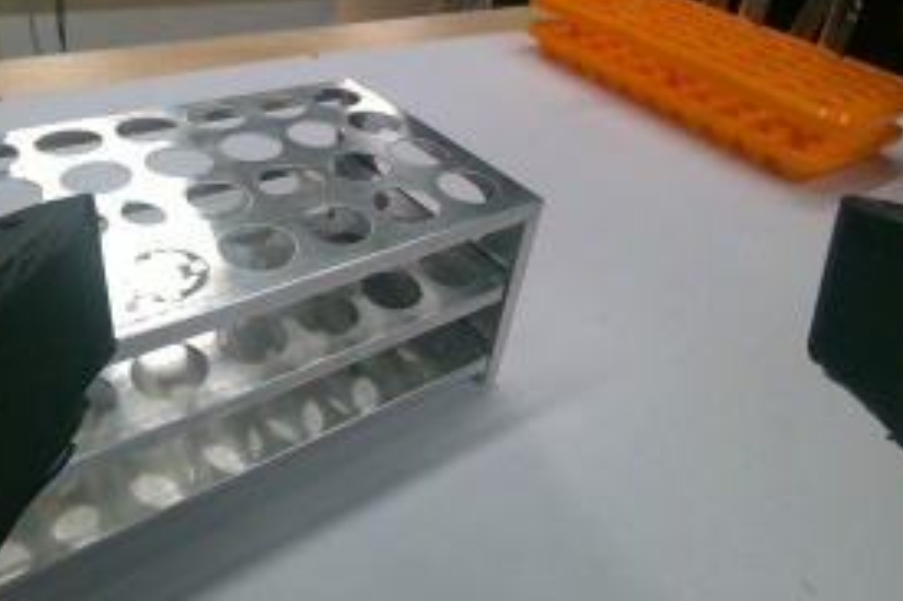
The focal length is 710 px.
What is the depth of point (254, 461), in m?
0.186
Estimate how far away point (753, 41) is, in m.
0.484
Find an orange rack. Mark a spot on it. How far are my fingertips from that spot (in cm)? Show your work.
Where the fingertips would meet: at (449, 247), depth ≈ 11.2 cm
Orange rack: at (783, 100), depth ≈ 40.1 cm
Ahead = object depth - fingertip depth = 40.1 - 11.2 = 28.9 cm
Right of the fingertips ≈ 21.7 cm
Down from the fingertips ≈ -6.6 cm
Distance = √(ahead² + right² + down²) = √(28.9² + 21.7² + (-6.6)²) = 36.7 cm
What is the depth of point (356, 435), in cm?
21.8
